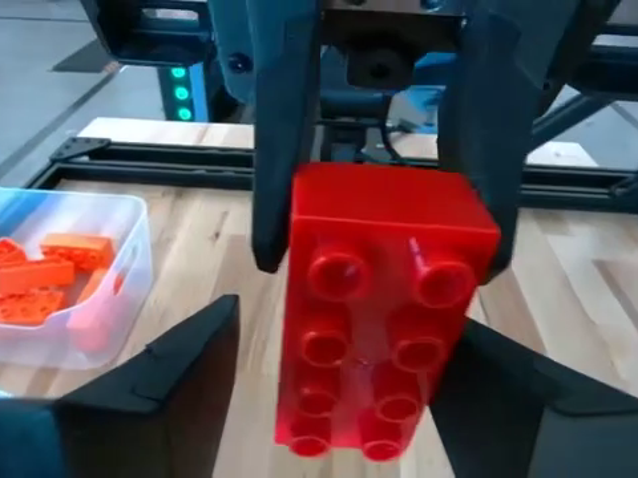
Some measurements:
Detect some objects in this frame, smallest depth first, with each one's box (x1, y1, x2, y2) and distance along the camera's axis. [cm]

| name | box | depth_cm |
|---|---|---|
| orange toy brick | [66, 270, 120, 352] | 32.3 |
| orange toy brick | [40, 234, 114, 271] | 39.9 |

